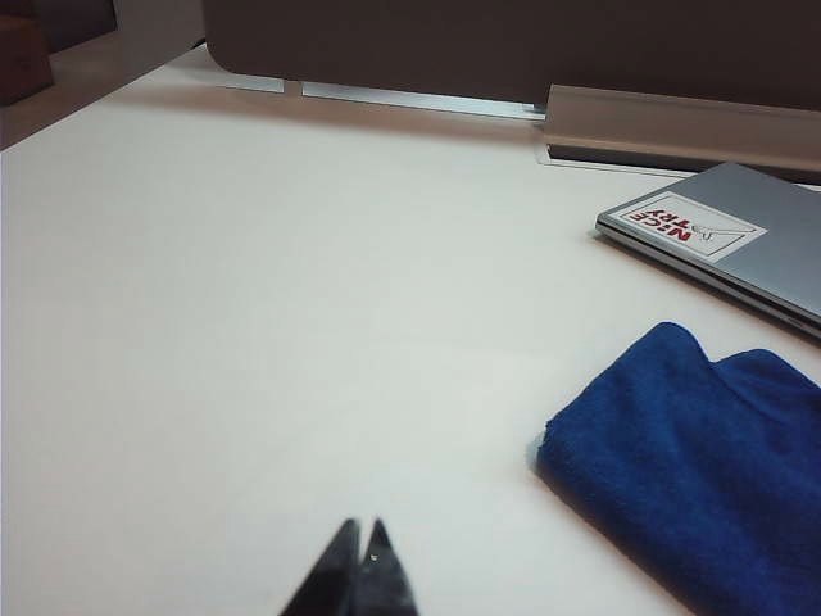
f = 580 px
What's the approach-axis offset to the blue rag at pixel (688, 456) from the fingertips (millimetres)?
approximately 139 mm
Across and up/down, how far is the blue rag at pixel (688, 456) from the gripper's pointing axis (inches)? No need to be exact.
5 in to the right and 4 in down
